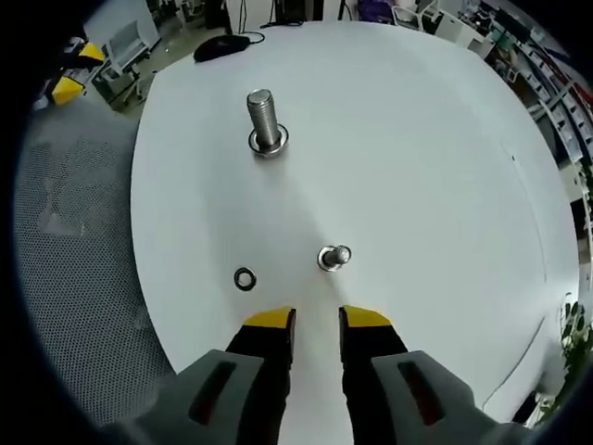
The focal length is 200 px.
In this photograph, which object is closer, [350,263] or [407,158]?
[350,263]

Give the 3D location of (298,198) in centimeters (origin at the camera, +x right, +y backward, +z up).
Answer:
(-0.8, -16.6, 2.0)

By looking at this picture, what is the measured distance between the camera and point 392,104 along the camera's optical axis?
199 mm

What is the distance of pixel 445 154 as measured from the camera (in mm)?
183

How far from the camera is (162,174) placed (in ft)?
0.569

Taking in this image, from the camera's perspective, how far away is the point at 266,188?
0.168 m

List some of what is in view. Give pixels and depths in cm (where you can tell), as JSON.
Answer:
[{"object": "washer", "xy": [245, 279], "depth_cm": 14.9}, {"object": "stud", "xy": [264, 116], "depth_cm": 12.8}, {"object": "small bolt", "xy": [334, 258]}, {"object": "mouse", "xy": [221, 44]}]

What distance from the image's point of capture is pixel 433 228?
0.161 m

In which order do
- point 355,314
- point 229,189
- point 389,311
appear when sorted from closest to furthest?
point 355,314
point 389,311
point 229,189

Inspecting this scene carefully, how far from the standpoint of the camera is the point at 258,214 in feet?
0.533

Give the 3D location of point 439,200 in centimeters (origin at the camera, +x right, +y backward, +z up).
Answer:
(13.5, -16.8, 2.2)

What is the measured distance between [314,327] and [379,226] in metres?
0.100

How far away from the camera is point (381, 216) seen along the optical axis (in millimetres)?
163

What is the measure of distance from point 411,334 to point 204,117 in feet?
1.065

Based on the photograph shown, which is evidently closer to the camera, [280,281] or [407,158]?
[280,281]

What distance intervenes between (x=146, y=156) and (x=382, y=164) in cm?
28.5

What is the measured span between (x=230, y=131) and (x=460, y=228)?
0.268 m

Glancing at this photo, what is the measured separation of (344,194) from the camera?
0.168 meters
